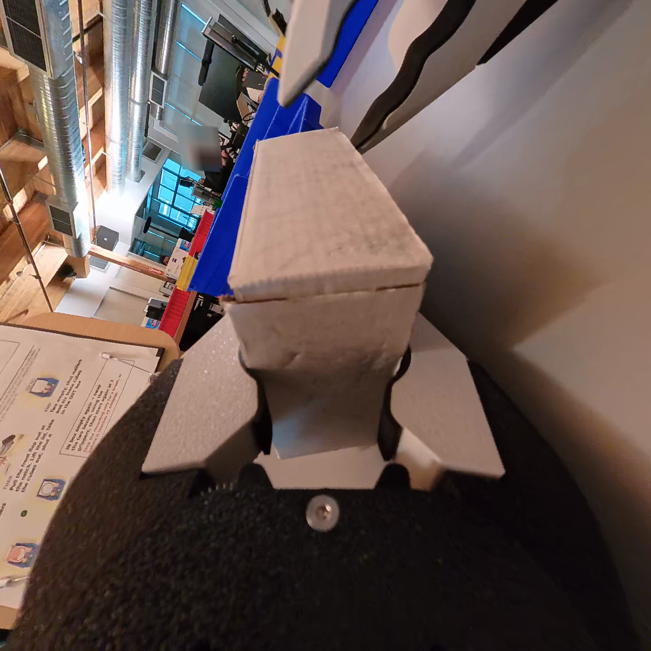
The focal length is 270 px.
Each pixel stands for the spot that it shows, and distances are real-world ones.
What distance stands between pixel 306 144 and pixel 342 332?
0.307 feet

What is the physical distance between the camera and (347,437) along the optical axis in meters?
0.125

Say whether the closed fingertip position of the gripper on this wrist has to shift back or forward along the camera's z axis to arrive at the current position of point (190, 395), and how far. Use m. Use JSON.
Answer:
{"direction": "back", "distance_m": 0.075}

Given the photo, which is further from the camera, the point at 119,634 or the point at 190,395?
the point at 190,395

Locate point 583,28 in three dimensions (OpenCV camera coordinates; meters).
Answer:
(0.115, -0.132, 0.122)

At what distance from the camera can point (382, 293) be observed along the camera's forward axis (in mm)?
70

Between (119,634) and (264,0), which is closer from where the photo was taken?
(119,634)

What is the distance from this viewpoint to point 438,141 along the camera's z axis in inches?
7.22

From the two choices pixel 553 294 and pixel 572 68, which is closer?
pixel 553 294

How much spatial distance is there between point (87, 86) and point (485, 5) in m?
6.632

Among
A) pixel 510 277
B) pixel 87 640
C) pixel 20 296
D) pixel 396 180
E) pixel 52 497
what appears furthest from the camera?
pixel 20 296

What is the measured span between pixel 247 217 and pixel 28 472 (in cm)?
46.3

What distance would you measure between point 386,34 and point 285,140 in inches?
14.68

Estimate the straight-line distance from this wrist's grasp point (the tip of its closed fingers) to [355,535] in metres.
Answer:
0.117

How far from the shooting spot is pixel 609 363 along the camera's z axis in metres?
0.080

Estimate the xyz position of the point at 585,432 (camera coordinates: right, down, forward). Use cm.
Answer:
(7.6, 3.1, 8.0)

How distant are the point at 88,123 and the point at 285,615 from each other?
6853 millimetres

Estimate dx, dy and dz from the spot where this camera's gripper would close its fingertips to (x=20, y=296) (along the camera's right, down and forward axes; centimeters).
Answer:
(-552.1, -50.4, 479.2)

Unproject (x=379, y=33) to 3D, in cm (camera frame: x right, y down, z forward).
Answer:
(7.5, -40.1, 37.4)

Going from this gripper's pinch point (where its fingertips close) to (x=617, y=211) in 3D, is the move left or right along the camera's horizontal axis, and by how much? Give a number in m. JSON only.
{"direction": "right", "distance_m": 0.097}

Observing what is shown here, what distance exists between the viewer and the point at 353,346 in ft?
0.272

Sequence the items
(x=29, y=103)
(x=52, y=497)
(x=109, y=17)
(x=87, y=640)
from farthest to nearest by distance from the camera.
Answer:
(x=109, y=17)
(x=29, y=103)
(x=52, y=497)
(x=87, y=640)

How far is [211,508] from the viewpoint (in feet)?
0.166

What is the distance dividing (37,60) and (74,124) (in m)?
0.807

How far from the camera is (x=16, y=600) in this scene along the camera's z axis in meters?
0.287

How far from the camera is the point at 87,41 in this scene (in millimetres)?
4317

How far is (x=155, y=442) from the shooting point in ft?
0.217
